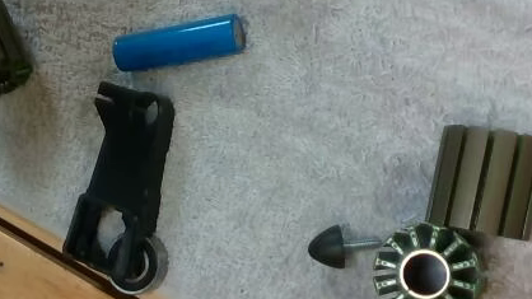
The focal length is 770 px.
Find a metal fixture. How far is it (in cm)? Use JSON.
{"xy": [428, 272], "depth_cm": 30.0}
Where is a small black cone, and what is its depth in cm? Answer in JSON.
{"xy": [326, 247], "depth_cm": 33.9}
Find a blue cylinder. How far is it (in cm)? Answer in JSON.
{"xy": [213, 37], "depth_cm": 36.5}
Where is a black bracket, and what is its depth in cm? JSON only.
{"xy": [139, 118], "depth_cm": 38.2}
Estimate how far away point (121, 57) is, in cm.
38.3
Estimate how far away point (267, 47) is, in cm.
37.0
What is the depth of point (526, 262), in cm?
32.1
